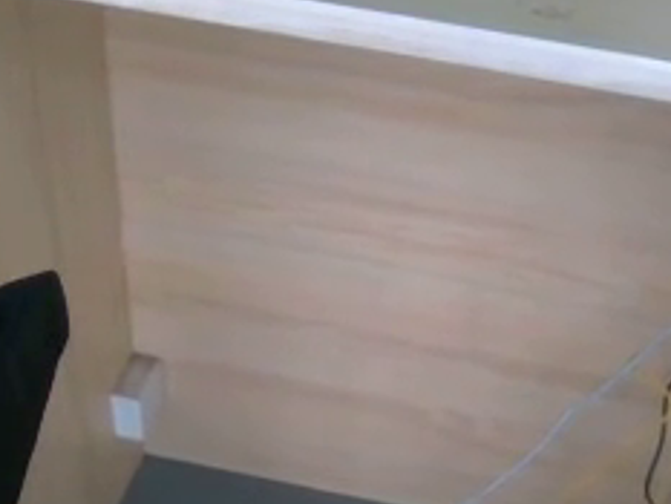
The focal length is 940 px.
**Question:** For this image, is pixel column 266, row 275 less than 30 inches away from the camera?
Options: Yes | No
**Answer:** No

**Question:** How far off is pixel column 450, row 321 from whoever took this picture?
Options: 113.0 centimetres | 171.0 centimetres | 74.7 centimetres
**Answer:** 113.0 centimetres

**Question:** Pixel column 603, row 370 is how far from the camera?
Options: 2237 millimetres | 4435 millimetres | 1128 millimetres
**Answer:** 1128 millimetres

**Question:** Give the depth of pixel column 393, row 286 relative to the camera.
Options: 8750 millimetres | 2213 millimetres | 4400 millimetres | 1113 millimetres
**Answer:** 1113 millimetres

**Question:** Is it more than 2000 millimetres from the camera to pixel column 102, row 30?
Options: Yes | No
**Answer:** No

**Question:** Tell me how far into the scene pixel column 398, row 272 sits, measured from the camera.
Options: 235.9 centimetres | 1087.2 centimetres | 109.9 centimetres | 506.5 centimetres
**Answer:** 109.9 centimetres

